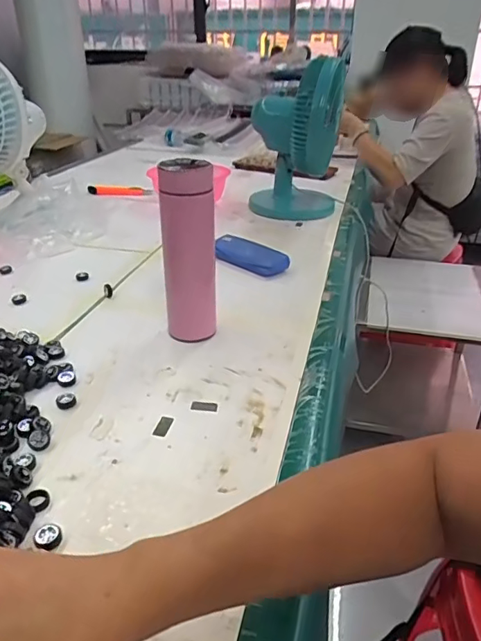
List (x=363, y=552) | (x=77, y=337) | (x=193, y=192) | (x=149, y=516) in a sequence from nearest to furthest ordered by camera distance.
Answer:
(x=363, y=552), (x=149, y=516), (x=193, y=192), (x=77, y=337)

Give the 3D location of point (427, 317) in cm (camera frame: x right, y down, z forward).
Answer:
(49.5, -0.8, 132.8)

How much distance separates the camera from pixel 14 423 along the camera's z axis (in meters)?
0.49

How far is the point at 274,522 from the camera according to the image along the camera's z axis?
302 mm

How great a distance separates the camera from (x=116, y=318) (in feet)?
2.31

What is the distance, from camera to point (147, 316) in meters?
0.70

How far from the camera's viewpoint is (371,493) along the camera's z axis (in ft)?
1.03

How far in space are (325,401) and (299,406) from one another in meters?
0.03

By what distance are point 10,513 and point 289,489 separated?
8.69 inches

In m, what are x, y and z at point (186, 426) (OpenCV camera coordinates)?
(-0.055, 0.108, 0.508)

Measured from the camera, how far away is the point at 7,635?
228mm

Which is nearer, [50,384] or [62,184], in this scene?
[50,384]

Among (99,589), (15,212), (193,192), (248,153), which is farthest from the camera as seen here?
(248,153)

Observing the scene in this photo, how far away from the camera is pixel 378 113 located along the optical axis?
2.12 meters

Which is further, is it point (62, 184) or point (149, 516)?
point (62, 184)

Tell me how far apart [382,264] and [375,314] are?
0.46 m

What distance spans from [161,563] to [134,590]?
19 millimetres

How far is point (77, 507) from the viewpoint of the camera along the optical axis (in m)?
0.42

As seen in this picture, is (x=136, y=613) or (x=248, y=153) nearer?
(x=136, y=613)

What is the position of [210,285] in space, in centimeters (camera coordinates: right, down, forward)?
(-3.7, -4.3, 62.0)

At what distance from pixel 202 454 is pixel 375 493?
7.92 inches

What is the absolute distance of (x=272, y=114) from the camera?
1.08 meters

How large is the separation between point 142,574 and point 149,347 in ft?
1.27
